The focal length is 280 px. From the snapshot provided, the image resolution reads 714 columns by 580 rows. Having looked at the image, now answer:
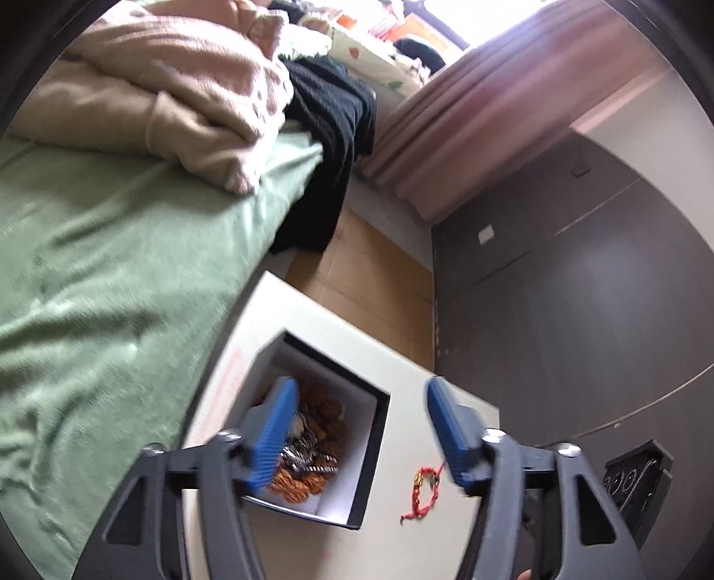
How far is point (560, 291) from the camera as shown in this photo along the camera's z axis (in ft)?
2.473

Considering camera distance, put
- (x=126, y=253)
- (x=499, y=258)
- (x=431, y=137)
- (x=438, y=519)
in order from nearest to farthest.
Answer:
1. (x=126, y=253)
2. (x=438, y=519)
3. (x=499, y=258)
4. (x=431, y=137)

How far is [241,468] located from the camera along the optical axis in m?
0.066

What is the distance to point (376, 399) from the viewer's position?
0.217 m

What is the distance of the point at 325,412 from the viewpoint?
0.683 feet

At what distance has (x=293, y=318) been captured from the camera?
0.859 ft

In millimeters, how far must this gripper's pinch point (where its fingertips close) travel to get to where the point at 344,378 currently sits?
79

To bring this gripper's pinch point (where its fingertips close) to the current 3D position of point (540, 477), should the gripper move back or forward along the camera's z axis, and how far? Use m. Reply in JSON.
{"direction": "back", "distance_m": 0.071}

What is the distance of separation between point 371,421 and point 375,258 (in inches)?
39.86

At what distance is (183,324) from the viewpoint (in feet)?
0.620

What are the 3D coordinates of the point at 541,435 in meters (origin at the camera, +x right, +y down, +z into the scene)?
(0.511, 0.349, 0.584)

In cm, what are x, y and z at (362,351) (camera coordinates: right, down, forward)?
(0.3, 4.6, 30.0)

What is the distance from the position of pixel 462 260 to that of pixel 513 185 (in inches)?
20.63

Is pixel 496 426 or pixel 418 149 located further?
pixel 418 149

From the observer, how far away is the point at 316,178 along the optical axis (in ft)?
1.810

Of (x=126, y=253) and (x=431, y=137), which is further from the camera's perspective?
(x=431, y=137)

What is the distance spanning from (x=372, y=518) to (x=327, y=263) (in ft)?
2.833

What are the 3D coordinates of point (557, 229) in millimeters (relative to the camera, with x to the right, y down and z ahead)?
(791, -320, 855)

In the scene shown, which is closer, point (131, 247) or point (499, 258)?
point (131, 247)

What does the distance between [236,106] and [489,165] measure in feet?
4.627

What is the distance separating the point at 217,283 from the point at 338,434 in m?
0.168

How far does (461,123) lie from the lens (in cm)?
109.2

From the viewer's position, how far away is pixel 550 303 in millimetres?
771

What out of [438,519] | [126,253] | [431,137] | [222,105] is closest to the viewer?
[126,253]

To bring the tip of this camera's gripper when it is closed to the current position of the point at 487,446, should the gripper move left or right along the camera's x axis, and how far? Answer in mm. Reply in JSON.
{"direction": "right", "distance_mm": 40}

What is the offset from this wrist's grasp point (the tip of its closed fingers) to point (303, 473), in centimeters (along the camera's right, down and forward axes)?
(-4.1, 8.4, 4.2)
